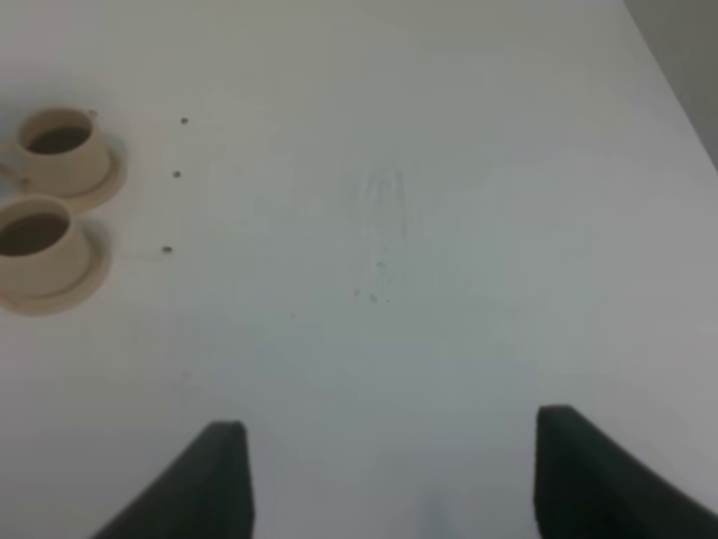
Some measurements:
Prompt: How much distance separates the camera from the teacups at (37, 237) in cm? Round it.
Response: 38

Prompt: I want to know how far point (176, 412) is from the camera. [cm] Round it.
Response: 35

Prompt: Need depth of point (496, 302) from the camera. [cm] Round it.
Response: 39

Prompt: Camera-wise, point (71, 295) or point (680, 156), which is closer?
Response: point (71, 295)

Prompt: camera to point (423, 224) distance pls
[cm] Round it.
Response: 43

